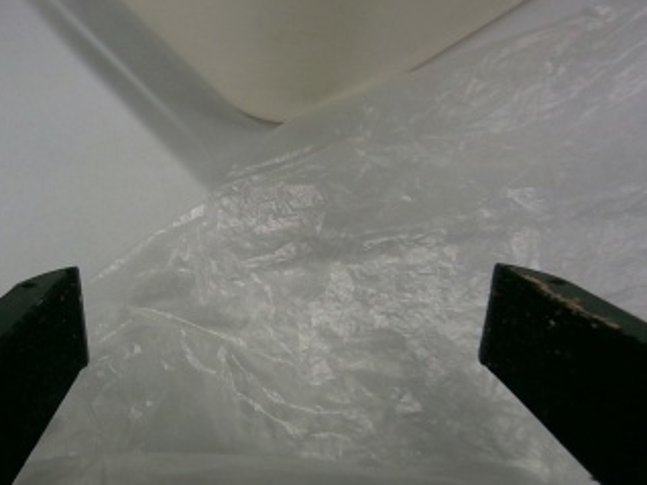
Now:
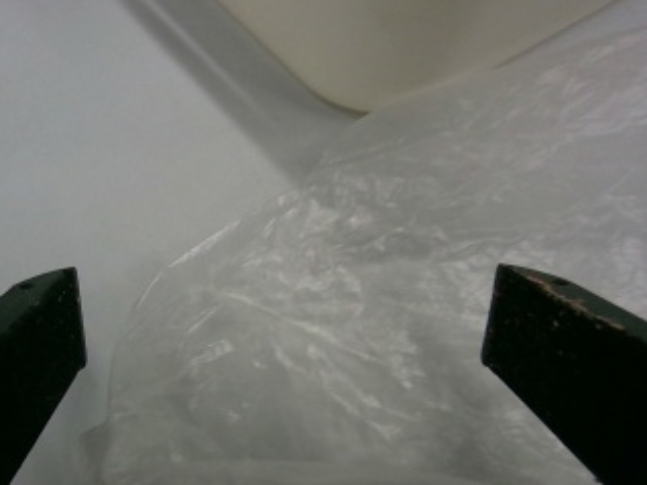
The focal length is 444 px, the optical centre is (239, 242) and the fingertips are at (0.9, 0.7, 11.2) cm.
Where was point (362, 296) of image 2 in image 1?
[274, 300]
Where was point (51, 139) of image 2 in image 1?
out of view
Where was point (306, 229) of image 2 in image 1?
[215, 239]
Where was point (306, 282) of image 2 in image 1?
[218, 290]
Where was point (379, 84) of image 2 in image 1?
[289, 96]
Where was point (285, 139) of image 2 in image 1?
[207, 153]
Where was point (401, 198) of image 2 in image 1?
[309, 204]
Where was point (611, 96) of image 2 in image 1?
[514, 95]
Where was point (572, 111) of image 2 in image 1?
[476, 111]
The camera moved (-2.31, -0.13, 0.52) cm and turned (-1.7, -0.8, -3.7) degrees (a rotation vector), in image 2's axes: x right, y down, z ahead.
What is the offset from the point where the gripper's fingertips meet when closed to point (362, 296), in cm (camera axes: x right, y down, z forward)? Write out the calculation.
In image 1: (274, 300)
Lens distortion: small
Without the rotation = (274, 300) rotated by (1.7, 0.8, 3.7) degrees = (277, 289)
Parallax in x = 277 − 362 = -85 px
Pixels from centre = 277 − 239 = 38 px
Depth = (focal length × move right − pixels from centre × move ahead) ÷ parallax = (444 × (-2.31) − 38 × 0.52) ÷ (-85) = (-1025.64 − 19.76) ÷ (-85) = -1045.4 ÷ (-85) = 12.3 cm
Right of the camera = (x − centre x) × depth ÷ focal length = (362 − 239) × 12.3 ÷ 444 = 3.4 cm
Down from the camera = (y − centre y) × depth ÷ focal length = (296 − 242) × 12.3 ÷ 444 = 1.5 cm
Offset = (right, down, depth) − fingertips = (3.4, 1.5, 12.3) − (0.9, 0.7, 11.2) = (2.5, 0.8, 1.1) cm
Would closing now pinch that exact spot? maybe
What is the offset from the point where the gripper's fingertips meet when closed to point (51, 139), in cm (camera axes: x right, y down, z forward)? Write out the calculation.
In image 1: out of view, so can't triangulate
Depth ≈ 14.9 cm
Right of the camera = (x − centre x) × depth ÷ focal length = (51 − 239) × 14.9 ÷ 444 = -6.3 cm
Down from the camera = (y − centre y) × depth ÷ focal length = (139 − 242) × 14.9 ÷ 444 = -3.5 cm
Offset = (right, down, depth) − fingertips = (-6.3, -3.5, 14.9) − (0.9, 0.7, 11.2) = (-7.2, -4.2, 3.7) cm
Would closing now pinch that exact spot? no
